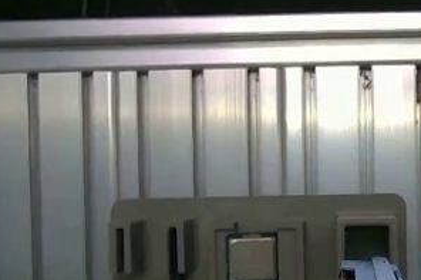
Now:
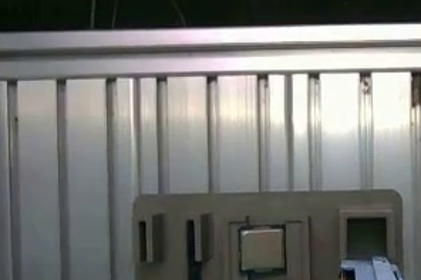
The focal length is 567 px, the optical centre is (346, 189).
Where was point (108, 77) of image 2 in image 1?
[84, 70]
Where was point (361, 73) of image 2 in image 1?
[361, 66]
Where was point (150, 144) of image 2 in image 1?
[129, 144]
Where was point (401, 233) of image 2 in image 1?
[405, 243]
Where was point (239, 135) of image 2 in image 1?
[227, 134]
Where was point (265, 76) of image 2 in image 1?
[255, 69]
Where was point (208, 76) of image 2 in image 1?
[193, 69]
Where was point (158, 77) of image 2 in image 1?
[139, 70]
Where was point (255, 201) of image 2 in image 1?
[244, 206]
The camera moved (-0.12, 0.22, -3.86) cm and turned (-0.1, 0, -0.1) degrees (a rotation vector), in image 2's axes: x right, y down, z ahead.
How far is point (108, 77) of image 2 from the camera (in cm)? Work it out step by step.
Match in image 1: (84, 70)
Lens distortion: small
Without the rotation = (84, 70) rotated by (0.1, 0, 0.1) degrees = (84, 69)
Parallax in x = 84 - 108 = -24 px
Pixels from centre = 84 - 346 = -262 px
Depth = (focal length * move right - pixels from centre * move ahead) / parallax = (567 * (-0.12) - (-262) * (-3.86)) / (-24) = (-68.04 - 1011.32) / (-24) = -1079.36 / (-24) = 45.0 cm
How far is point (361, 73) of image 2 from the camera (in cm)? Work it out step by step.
Match in image 1: (361, 66)
Lens distortion: small
Without the rotation = (361, 66) rotated by (0.1, 0, 0.1) degrees = (361, 65)
Parallax in y = 65 - 73 = -8 px, too small to triangulate
Depth ≈ 44.4 cm
